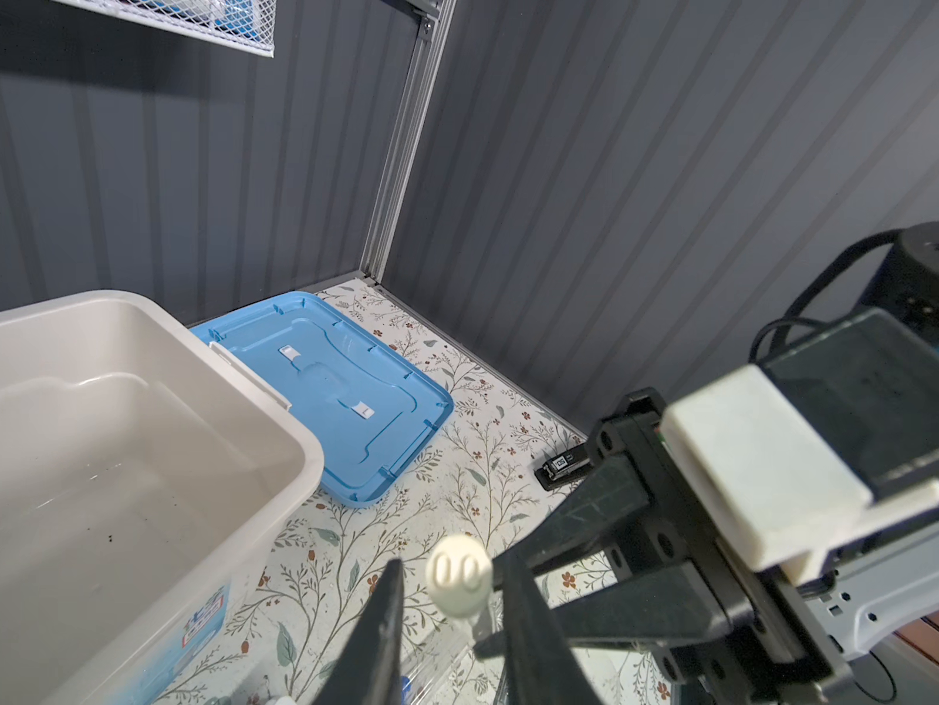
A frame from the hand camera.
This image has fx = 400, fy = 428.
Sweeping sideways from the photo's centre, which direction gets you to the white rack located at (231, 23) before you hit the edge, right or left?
left
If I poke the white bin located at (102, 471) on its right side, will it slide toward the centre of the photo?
no
